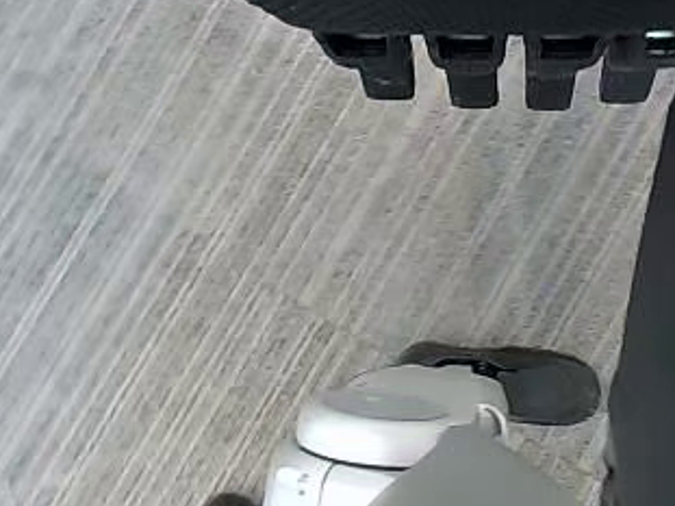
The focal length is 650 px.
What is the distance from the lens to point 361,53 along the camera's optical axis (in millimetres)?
117

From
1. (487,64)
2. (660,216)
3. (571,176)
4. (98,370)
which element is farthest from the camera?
(98,370)

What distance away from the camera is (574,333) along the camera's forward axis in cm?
61.5

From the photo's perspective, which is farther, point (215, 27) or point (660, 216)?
point (215, 27)

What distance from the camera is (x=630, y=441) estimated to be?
0.232ft

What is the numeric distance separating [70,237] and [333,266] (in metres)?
0.27

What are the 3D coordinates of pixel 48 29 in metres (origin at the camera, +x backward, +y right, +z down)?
(-0.736, -0.281, -0.228)

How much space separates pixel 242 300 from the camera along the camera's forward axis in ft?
2.31

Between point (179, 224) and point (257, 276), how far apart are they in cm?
9.5

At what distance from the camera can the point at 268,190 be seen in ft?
2.25

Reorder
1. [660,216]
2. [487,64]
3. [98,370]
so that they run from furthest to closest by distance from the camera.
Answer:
[98,370], [487,64], [660,216]

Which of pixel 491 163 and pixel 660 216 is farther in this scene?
pixel 491 163

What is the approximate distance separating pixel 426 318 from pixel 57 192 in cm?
39.3

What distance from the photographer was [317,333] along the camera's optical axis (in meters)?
0.68

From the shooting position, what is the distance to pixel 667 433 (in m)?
0.06

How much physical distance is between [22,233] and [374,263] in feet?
1.17

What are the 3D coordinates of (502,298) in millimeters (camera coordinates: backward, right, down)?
(-631, 161, 46)

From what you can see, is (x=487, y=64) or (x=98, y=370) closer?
(x=487, y=64)

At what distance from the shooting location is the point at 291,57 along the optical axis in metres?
0.67

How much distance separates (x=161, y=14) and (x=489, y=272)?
1.372 ft

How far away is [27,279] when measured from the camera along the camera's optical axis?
2.492 ft

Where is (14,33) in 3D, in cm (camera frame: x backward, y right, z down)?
(-74.6, -31.6, -22.4)

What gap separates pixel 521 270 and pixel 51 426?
1.644ft
